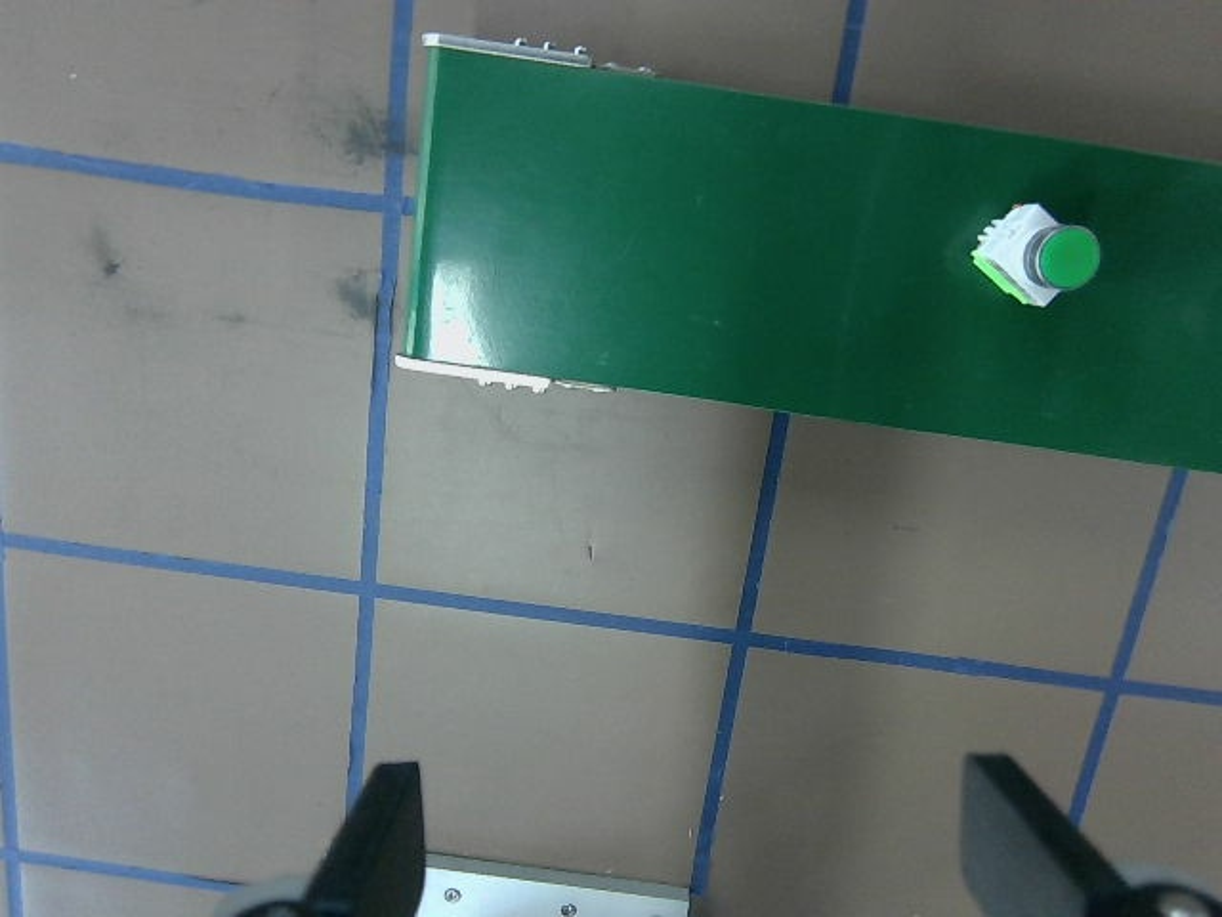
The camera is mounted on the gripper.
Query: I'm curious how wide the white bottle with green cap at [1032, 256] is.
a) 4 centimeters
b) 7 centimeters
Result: a
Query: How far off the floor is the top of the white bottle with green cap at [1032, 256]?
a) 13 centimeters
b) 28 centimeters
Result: a
